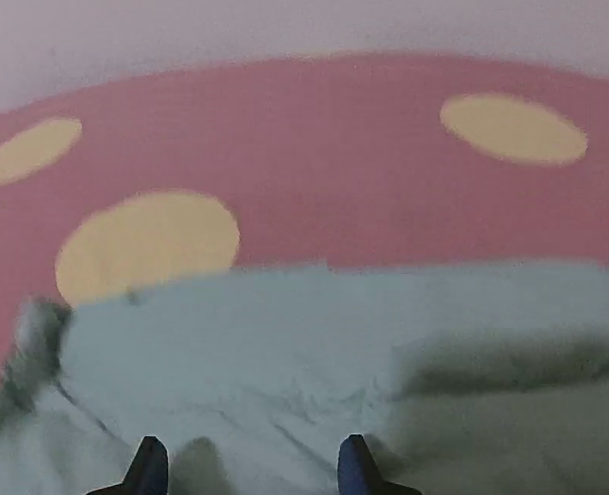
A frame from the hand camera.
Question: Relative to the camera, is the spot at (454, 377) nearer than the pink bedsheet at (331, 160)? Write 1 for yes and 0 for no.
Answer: 1

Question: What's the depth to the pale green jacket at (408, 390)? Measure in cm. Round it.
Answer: 13 cm

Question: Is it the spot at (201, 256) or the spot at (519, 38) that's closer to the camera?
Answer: The spot at (201, 256)

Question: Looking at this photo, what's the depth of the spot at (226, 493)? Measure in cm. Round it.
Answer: 11 cm

